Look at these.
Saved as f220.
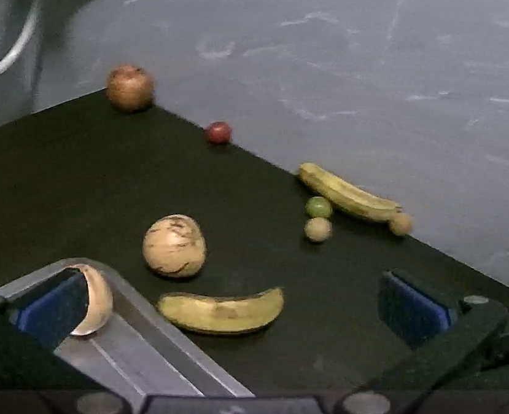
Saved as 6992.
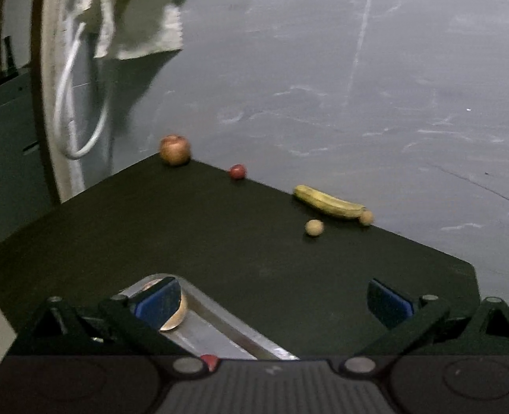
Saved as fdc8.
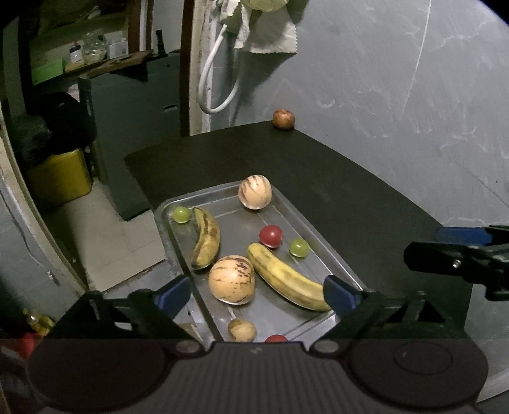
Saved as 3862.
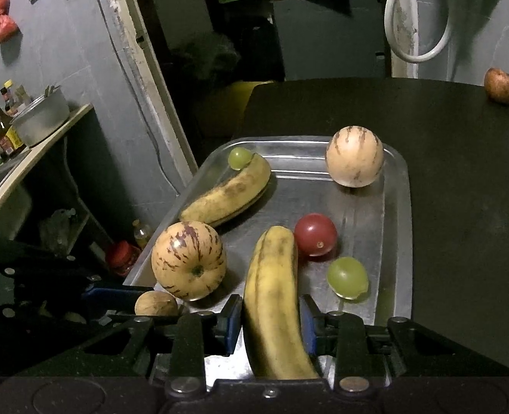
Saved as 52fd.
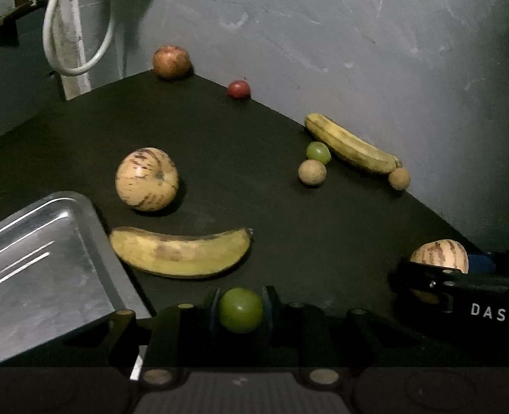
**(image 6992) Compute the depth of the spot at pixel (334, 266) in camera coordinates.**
Close to 403 millimetres.

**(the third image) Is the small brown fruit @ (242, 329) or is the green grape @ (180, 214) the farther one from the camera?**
The green grape is farther.

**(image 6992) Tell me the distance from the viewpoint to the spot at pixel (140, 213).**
445 millimetres or so.

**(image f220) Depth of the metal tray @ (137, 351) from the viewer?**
Maybe 327 millimetres.

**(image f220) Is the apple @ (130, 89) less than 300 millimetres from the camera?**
No

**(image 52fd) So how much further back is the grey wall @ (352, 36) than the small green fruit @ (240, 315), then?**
It's 130 millimetres deeper.

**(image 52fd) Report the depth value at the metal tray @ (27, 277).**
About 176 millimetres from the camera.

